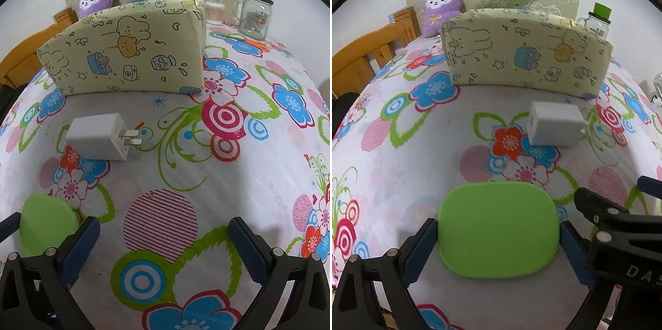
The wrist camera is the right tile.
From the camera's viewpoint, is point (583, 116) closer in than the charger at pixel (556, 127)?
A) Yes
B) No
B)
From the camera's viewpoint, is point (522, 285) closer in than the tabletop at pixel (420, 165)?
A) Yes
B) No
A)
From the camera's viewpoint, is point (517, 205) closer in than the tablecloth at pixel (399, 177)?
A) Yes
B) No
A)
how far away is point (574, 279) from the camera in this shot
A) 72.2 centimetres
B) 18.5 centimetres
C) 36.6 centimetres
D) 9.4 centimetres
D)
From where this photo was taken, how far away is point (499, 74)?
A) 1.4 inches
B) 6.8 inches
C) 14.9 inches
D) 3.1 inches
B)
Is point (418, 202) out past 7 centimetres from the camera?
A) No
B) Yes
B)
